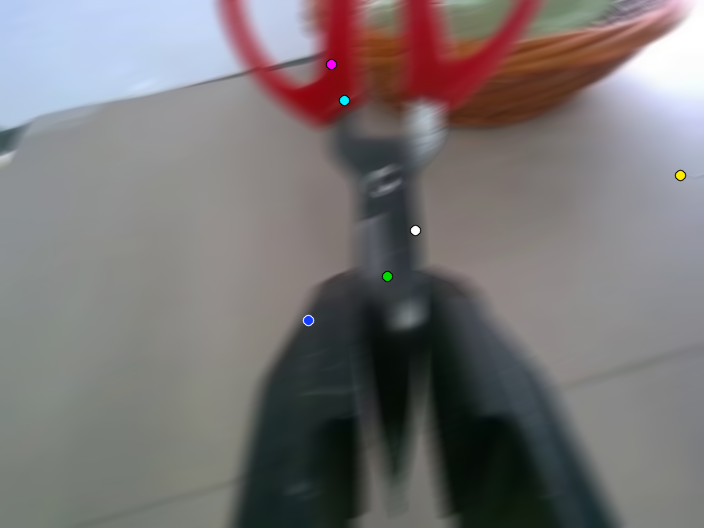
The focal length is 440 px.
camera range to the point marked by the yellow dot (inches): 11
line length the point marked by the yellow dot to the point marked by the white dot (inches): 11
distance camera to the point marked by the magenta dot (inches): 4
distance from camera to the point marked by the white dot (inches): 3
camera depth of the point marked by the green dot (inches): 3
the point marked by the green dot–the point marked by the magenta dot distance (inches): 2
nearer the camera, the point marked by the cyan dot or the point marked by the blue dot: point marked by the blue dot
